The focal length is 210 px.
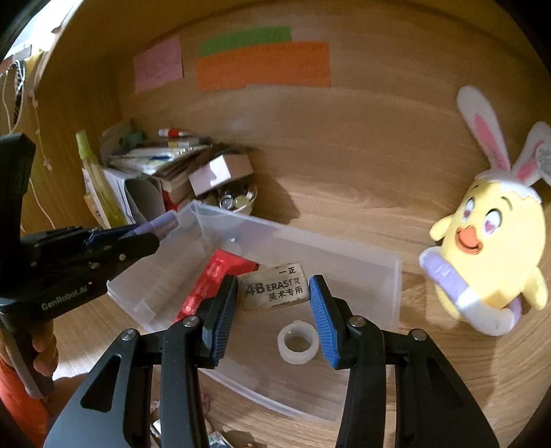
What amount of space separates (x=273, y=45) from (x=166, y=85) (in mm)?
215

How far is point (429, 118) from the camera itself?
0.597 feet

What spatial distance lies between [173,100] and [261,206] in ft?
0.857

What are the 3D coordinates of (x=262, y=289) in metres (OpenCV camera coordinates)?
(-0.005, 0.034, 0.115)

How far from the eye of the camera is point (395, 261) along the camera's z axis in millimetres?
181

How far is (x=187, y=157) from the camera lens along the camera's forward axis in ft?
0.907

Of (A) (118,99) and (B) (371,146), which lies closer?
(B) (371,146)

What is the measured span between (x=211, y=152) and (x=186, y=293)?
0.193 metres

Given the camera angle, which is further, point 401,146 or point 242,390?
point 401,146

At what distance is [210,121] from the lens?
310 mm

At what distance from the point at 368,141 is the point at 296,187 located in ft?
0.437

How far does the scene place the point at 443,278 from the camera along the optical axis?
0.512ft

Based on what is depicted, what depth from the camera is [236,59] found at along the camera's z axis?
0.230 meters

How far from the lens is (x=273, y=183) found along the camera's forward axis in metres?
0.338

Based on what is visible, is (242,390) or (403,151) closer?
(242,390)

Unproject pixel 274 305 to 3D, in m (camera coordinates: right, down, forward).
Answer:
(0.002, 0.042, 0.111)

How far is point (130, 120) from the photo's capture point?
0.365 meters

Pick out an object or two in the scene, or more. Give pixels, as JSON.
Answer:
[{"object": "plush chick", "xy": [489, 248]}]
